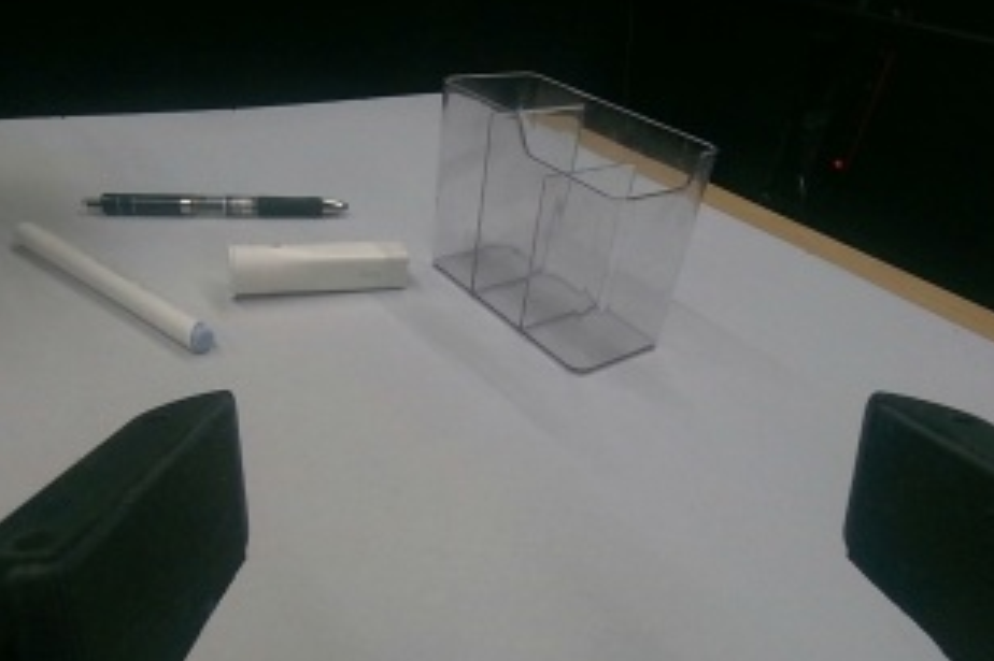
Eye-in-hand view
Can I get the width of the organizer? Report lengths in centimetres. approx. 12.8 centimeters
